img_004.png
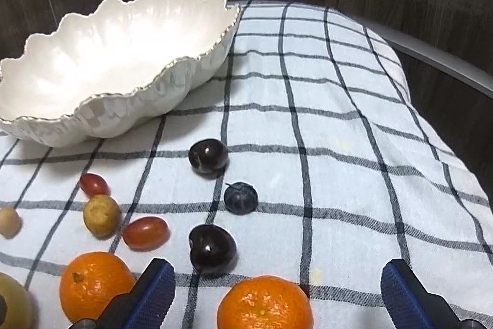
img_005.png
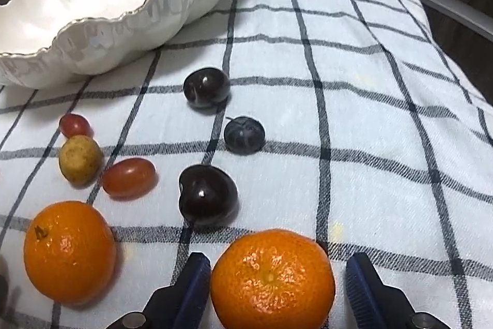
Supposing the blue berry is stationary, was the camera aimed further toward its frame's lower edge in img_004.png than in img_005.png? no
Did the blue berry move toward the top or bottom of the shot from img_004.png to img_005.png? top
